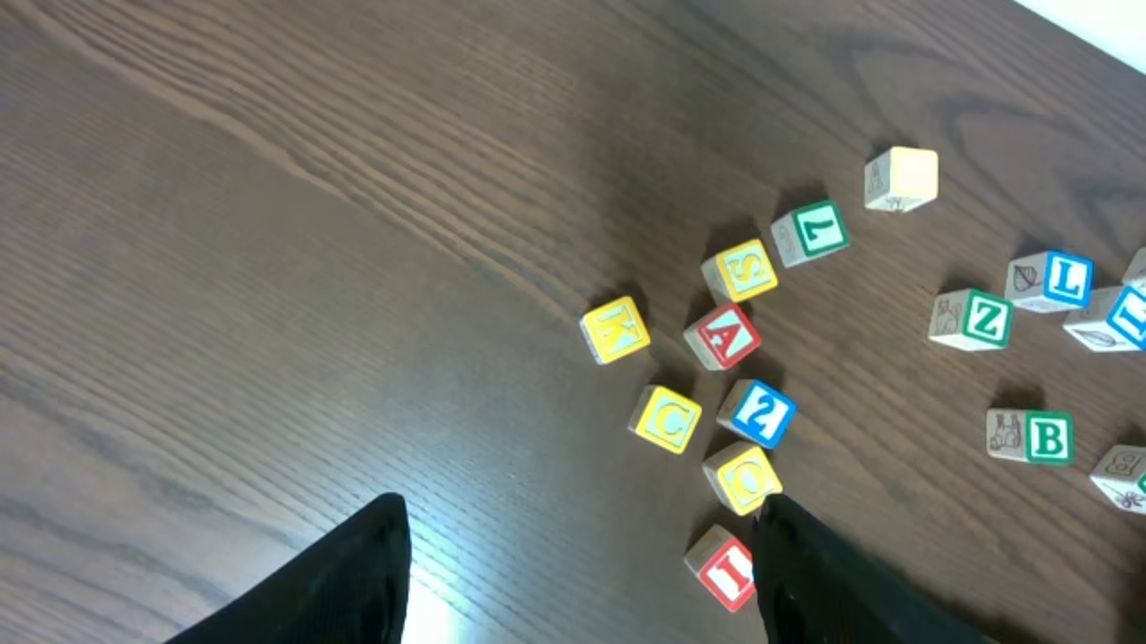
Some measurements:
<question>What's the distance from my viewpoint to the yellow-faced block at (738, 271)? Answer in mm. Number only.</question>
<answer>338</answer>
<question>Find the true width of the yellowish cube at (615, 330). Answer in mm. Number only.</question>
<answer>33</answer>
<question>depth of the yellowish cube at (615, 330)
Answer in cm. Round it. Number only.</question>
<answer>33</answer>
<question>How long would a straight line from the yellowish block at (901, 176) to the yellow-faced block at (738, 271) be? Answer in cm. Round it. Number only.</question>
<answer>12</answer>
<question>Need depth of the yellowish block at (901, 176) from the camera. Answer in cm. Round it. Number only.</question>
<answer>35</answer>
